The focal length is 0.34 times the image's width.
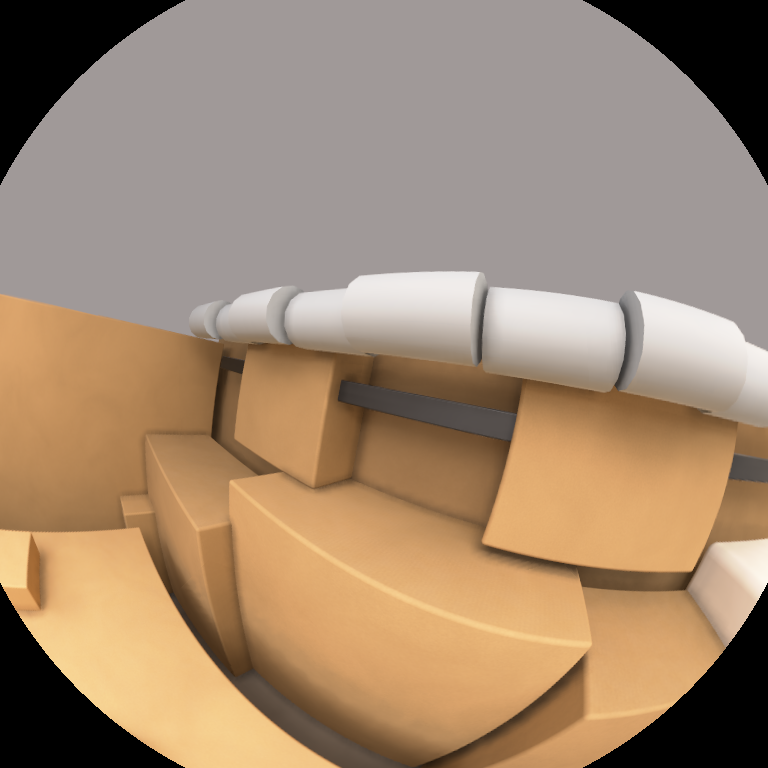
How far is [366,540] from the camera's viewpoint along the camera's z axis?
0.550m

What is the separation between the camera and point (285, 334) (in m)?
0.721

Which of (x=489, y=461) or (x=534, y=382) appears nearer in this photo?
(x=534, y=382)

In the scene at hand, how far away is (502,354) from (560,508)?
38.8 cm

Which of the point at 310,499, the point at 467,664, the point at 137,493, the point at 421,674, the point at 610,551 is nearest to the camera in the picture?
the point at 467,664

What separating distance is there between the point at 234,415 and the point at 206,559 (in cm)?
100.7

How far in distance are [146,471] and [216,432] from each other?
607 millimetres

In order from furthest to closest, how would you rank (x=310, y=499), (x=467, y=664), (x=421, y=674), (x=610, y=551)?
(x=310, y=499)
(x=610, y=551)
(x=421, y=674)
(x=467, y=664)

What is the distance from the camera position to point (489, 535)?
524 millimetres

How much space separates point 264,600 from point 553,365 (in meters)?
1.004

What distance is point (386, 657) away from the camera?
354mm

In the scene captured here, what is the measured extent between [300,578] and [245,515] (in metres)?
0.251

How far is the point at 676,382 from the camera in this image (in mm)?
217

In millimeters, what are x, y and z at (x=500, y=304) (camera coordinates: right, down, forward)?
(205, -140, 412)

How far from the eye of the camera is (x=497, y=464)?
2.301 ft

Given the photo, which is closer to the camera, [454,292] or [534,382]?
[454,292]

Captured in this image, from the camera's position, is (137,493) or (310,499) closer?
(310,499)

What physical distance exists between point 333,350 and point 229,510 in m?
0.613

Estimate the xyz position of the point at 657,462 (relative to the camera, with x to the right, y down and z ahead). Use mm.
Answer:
(624, 179, 337)

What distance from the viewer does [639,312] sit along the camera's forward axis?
0.815 ft

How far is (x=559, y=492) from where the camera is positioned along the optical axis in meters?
0.460

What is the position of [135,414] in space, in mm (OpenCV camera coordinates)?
(-1378, 169, 971)

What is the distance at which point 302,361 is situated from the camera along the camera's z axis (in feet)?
2.773
